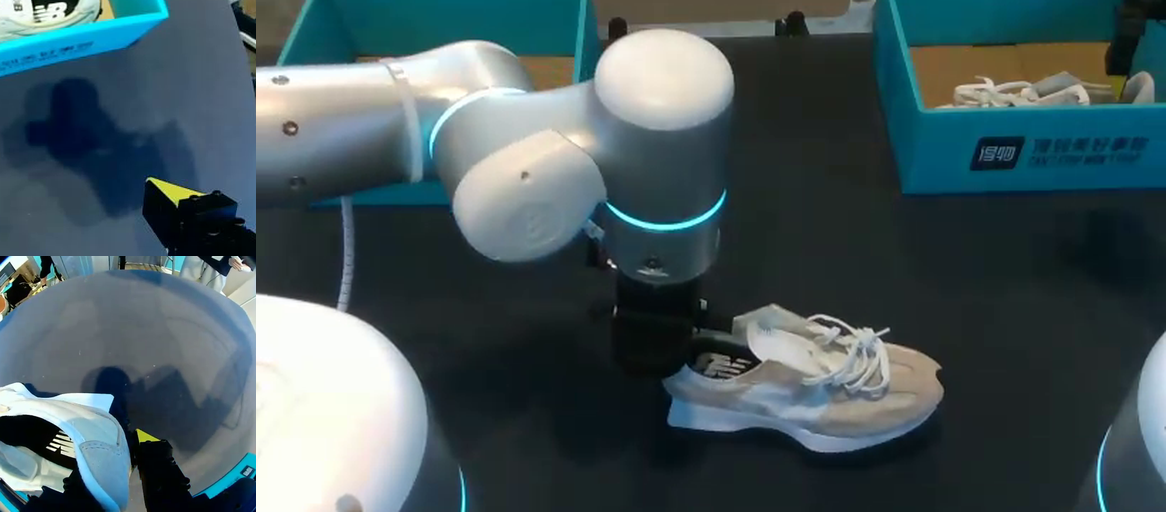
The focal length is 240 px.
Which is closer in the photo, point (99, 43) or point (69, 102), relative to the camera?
point (99, 43)

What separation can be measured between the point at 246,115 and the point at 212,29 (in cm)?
20.6

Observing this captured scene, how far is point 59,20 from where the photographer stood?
0.244 metres

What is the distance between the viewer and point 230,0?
1.063m

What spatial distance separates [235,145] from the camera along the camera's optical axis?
493mm

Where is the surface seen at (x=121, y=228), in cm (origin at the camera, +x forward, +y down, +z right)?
(40.4, 18.4, -0.2)

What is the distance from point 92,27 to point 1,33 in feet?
0.344

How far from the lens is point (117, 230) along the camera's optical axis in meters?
0.401

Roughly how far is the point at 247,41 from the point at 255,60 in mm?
240

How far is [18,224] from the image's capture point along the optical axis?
1.103 ft

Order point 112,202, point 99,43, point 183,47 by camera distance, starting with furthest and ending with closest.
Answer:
point 183,47
point 112,202
point 99,43

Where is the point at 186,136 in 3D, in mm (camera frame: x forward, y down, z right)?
(437, 18, 112)

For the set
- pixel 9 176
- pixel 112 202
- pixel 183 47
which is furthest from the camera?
pixel 183 47

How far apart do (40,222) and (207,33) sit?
478 mm

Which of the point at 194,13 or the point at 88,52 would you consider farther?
the point at 194,13

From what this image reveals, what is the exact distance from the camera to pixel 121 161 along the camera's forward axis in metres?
0.391

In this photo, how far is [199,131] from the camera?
448mm

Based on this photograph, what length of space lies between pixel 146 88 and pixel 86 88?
105mm

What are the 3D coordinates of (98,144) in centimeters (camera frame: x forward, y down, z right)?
(37.4, 2.6, -4.7)

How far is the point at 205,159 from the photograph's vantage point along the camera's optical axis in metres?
0.460

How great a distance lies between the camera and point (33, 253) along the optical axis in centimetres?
35.0

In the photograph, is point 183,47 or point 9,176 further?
point 183,47

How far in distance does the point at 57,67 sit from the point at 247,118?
0.435 m
